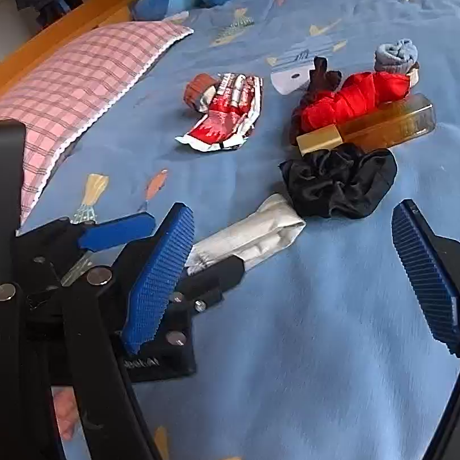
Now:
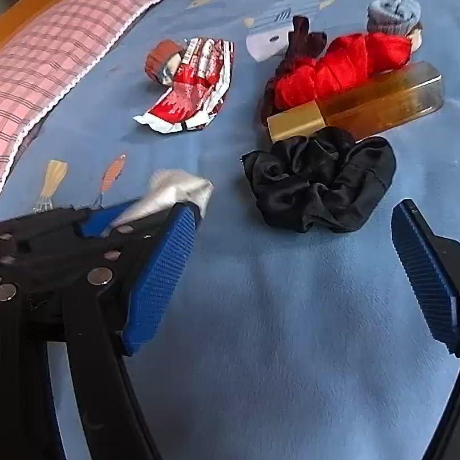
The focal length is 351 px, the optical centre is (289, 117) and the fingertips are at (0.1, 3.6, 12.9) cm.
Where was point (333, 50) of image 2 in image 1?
[348, 85]
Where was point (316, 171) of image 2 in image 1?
[336, 174]
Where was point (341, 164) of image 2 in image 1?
[356, 168]
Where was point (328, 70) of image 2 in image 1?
[344, 101]
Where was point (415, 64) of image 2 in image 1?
[412, 96]
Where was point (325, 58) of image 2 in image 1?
[341, 91]
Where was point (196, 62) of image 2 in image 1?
[230, 93]
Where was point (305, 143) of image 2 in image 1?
[328, 154]
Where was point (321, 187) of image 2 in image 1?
[341, 184]
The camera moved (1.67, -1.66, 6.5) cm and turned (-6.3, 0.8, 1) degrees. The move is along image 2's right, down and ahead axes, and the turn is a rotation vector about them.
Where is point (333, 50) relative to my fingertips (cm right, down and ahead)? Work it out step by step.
In image 1: (348, 85)
Lens distortion: too large to triangulate
Depth by eye ≈ 25.7 cm
Right of the camera = (x − centre x) × depth ÷ focal length = (333 − 289) × 25.7 ÷ 351 = 3.2 cm
Down from the camera = (y − centre y) × depth ÷ focal length = (50 − 117) × 25.7 ÷ 351 = -4.9 cm
From the fingertips = (right, down, depth) − fingertips = (3.2, -4.9, 25.7) − (0.1, 3.6, 12.9) = (3.1, -8.5, 12.8) cm
Between the fingers? no
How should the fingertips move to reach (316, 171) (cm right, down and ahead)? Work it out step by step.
In image 1: (336, 174)
Lens distortion: small
Without the rotation = (336, 174) rotated by (6.3, -0.8, -1) degrees = (331, 134)
Parallax in y = 134 − 171 = -37 px
Pixels from centre = 134 − 117 = 17 px
Depth = (focal length × move down − pixels from centre × move ahead) ÷ parallax = (351 × (-1.66) − 17 × 6.5) ÷ (-37) = (-582.66 − 110.5) ÷ (-37) = -693.16 ÷ (-37) = 18.7 cm
Right of the camera = (x − centre x) × depth ÷ focal length = (316 − 289) × 18.7 ÷ 351 = 1.4 cm
Down from the camera = (y − centre y) × depth ÷ focal length = (171 − 117) × 18.7 ÷ 351 = 2.9 cm
From the fingertips = (right, down, depth) − fingertips = (1.4, 2.9, 18.7) − (0.1, 3.6, 12.9) = (1.3, -0.7, 5.8) cm
Between the fingers? no
